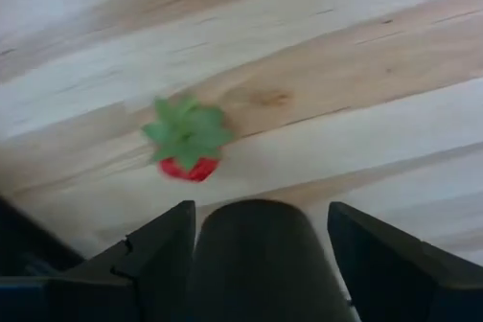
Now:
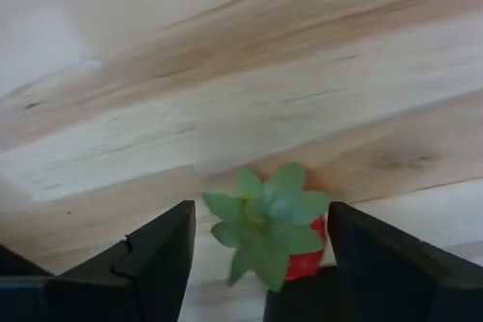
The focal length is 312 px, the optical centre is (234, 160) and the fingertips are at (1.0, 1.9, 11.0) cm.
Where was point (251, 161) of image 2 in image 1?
[163, 98]
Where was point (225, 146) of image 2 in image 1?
[143, 85]
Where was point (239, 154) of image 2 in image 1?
[153, 93]
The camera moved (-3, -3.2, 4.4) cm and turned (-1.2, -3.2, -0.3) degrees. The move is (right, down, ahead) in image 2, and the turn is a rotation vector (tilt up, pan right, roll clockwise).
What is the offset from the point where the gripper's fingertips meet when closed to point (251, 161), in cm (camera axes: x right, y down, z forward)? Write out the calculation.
In image 1: (163, 98)
Lens distortion: small
Without the rotation = (163, 98) rotated by (1.2, 3.2, 0.3) degrees = (181, 92)
Shift in x = 181 − 251 = -70 px
Pixels from centre = 181 − 234 = -53 px
Depth = (focal length × move right − pixels from centre × move ahead) ÷ shift = (312 × (-3) − (-53) × 4.4) ÷ (-70) = (-936 − (-233.2)) ÷ (-70) = -702.8 ÷ (-70) = 10.0 cm
Right of the camera = (x − centre x) × depth ÷ focal length = (251 − 234) × 10.0 ÷ 312 = 0.5 cm
Down from the camera = (y − centre y) × depth ÷ focal length = (161 − 160) × 10.0 ÷ 312 = 0.0 cm
From the fingertips = (right, down, depth) − fingertips = (0.5, 0.0, 10.0) − (1.0, 1.9, 11.0) = (-0.5, -1.9, -1.0) cm
Is that point where the fingertips would close? no
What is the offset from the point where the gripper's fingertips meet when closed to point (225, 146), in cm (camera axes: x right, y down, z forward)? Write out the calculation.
In image 1: (143, 85)
Lens distortion: small
Without the rotation = (143, 85) rotated by (1.2, 3.2, 0.3) degrees = (162, 79)
Shift in y = 79 − 146 = -67 px
Pixels from centre = 79 − 160 = -81 px
Depth = (focal length × move down − pixels from centre × move ahead) ÷ shift = (312 × (-3.2) − (-81) × 4.4) ÷ (-67) = (-998.4 − (-356.4)) ÷ (-67) = -642 ÷ (-67) = 9.6 cm
Right of the camera = (x − centre x) × depth ÷ focal length = (225 − 234) × 9.6 ÷ 312 = -0.3 cm
Down from the camera = (y − centre y) × depth ÷ focal length = (146 − 160) × 9.6 ÷ 312 = -0.4 cm
From the fingertips = (right, down, depth) − fingertips = (-0.3, -0.4, 9.6) − (1.0, 1.9, 11.0) = (-1.3, -2.3, -1.4) cm
Is that point where the fingertips would close? no
